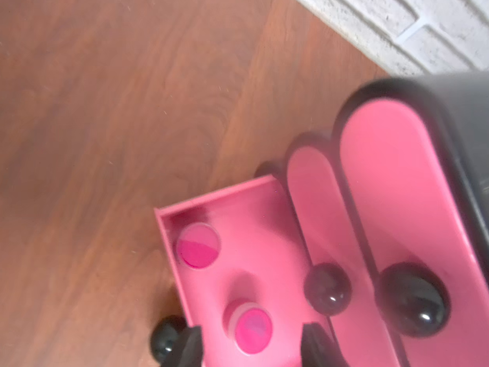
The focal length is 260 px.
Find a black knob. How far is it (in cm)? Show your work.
Location: (332, 278)
Opposite edges: (304, 289), (351, 289)
Size in pixels = 351 - 304 = 47 px
Physical size ~ 3.2 cm
Distance = focal length * physical size / size in pixels = 260 * 3.2 / 47 = 17.7 cm
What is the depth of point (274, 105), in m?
0.306
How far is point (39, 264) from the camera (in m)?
0.186
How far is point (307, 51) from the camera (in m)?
0.352
